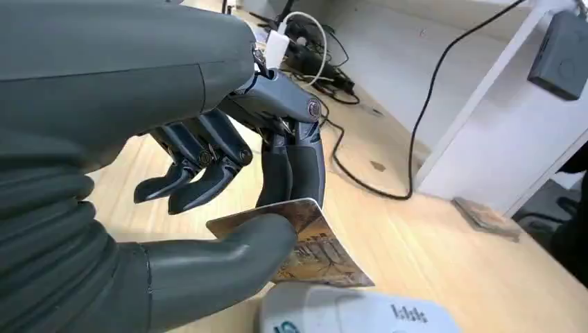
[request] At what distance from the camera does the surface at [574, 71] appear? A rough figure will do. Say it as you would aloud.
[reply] eleven inches
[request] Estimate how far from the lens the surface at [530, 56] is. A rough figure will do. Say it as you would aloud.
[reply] twelve inches
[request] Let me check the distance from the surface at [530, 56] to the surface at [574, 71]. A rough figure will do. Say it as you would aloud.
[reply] two inches
